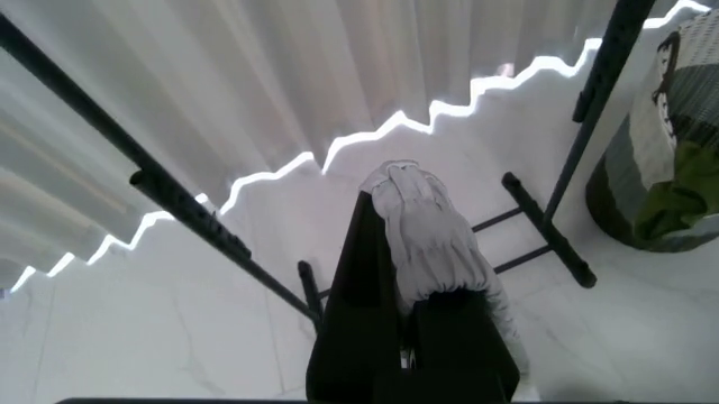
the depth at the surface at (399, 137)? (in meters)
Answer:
around 1.395 meters
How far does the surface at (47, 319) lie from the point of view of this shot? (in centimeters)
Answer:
around 128.3 centimeters
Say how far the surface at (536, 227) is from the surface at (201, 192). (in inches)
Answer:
around 44.2 inches
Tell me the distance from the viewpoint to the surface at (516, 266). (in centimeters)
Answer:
around 103.6 centimeters
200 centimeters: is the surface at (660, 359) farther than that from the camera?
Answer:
no
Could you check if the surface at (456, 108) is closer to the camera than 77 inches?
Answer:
yes
